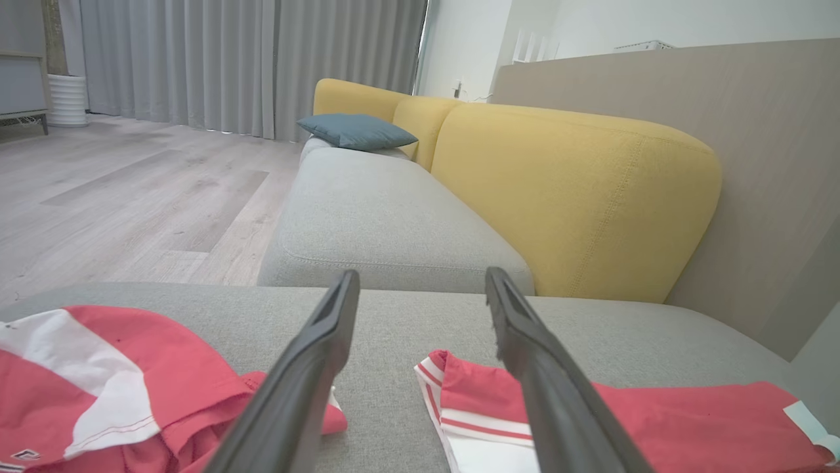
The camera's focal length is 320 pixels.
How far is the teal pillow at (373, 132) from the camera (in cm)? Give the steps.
True size ≈ 55.6 cm
Edges: (306, 130), (411, 134)
Size in pixels = √((411 - 306)² + (134 - 130)²) = 105 px
Depth = focal length × true size / size in pixels = 320 × 55.6 / 105 = 169.4 cm
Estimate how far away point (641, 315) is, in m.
0.527
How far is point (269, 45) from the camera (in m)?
2.971
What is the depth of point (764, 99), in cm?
61.6
